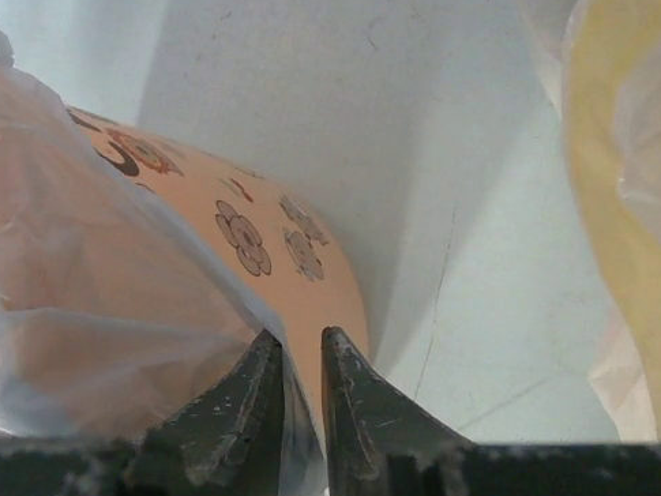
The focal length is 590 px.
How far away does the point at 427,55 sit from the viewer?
0.321 m

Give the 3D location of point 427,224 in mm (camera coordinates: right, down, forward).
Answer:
(52, -13, 322)

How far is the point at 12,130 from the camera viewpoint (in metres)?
0.116

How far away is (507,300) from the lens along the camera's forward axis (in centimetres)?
30.7

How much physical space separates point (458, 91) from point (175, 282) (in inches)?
9.06

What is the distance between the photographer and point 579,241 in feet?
0.968

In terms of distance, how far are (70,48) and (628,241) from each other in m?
0.386

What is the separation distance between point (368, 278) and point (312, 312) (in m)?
0.097

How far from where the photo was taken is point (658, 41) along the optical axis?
14.8cm

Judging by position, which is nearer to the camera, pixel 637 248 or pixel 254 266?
pixel 637 248

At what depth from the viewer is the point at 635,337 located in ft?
0.549

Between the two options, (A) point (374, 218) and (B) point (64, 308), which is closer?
(B) point (64, 308)

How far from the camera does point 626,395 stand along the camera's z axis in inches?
8.65

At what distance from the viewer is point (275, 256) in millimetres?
226

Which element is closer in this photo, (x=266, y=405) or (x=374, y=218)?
(x=266, y=405)

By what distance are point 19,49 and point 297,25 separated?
0.743ft

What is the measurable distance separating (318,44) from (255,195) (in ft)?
0.447

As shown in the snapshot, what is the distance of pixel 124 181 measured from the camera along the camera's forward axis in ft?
0.427

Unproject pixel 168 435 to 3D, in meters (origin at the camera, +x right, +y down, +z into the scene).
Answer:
(-0.023, 0.026, 0.080)

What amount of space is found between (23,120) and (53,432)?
2.58 inches

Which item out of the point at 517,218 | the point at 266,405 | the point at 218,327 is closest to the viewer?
the point at 266,405

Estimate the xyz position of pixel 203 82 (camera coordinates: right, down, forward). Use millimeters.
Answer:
(-81, -104, 371)

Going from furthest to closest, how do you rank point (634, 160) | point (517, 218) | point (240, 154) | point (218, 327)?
1. point (240, 154)
2. point (517, 218)
3. point (634, 160)
4. point (218, 327)
